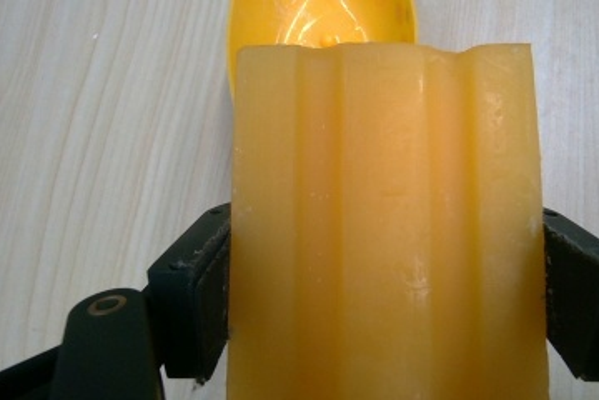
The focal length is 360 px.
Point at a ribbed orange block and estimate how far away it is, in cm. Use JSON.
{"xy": [386, 302], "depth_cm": 7.3}
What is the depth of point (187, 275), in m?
0.064
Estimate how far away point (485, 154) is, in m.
0.076
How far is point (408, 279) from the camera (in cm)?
7.3
